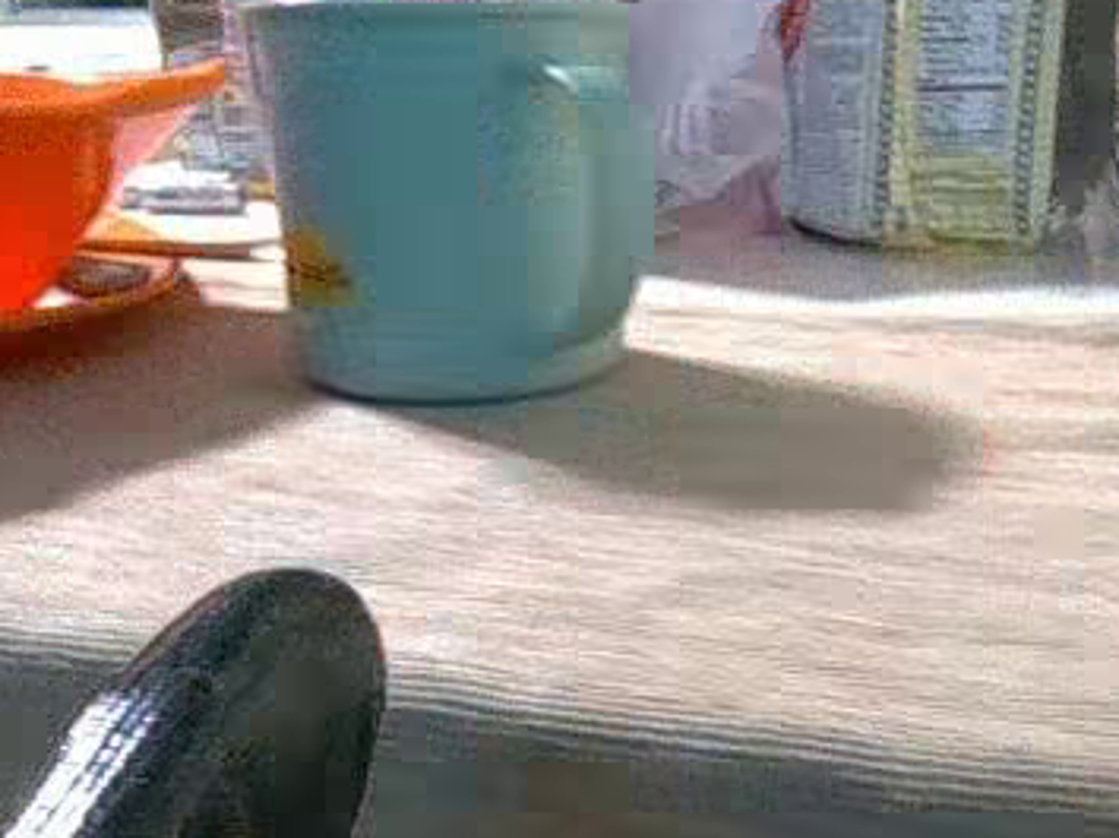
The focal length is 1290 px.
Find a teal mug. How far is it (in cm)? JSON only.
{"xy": [459, 140], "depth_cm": 24.9}
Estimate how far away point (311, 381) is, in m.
0.281
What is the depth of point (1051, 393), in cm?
27.0
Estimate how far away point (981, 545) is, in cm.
19.2
